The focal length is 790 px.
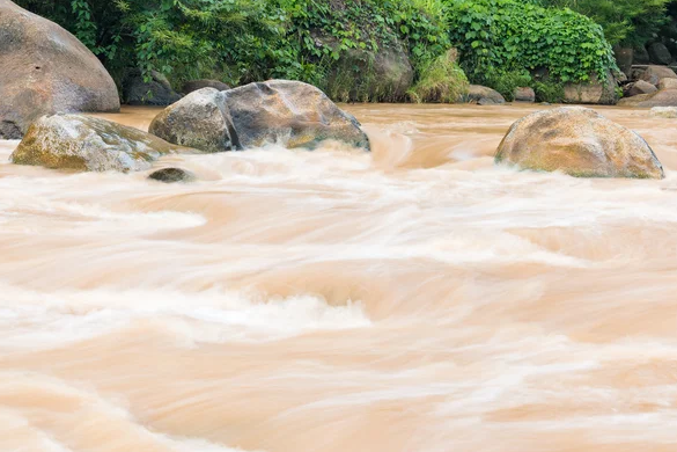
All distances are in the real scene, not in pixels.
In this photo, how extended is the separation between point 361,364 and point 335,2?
37.7ft

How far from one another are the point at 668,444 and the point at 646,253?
1.91 metres

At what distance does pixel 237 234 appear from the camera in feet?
11.7

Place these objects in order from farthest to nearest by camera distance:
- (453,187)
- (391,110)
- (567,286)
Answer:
(391,110) > (453,187) > (567,286)

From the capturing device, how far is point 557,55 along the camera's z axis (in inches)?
624

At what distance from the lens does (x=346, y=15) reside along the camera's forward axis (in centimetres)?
1276

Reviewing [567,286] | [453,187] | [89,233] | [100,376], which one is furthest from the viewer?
[453,187]

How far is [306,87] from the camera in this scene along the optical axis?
6.35 m

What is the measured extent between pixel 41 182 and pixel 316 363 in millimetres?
3141

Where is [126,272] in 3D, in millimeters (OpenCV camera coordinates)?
(-747, 165, 2779)

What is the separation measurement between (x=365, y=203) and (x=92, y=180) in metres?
1.65

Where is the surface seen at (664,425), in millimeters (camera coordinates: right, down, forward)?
(630, 386, 1522)

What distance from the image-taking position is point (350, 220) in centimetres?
382

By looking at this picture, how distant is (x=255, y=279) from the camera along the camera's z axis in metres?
2.73

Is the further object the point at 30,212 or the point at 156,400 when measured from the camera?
the point at 30,212

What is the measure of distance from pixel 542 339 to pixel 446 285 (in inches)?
21.9

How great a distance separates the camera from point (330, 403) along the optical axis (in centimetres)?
167

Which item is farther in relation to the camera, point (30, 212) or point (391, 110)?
point (391, 110)

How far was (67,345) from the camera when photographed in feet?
6.66

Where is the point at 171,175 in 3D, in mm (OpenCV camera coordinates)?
(-992, -300, 4687)

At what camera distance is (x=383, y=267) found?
288cm

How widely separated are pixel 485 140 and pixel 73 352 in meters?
4.94

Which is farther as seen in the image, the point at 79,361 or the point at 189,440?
the point at 79,361
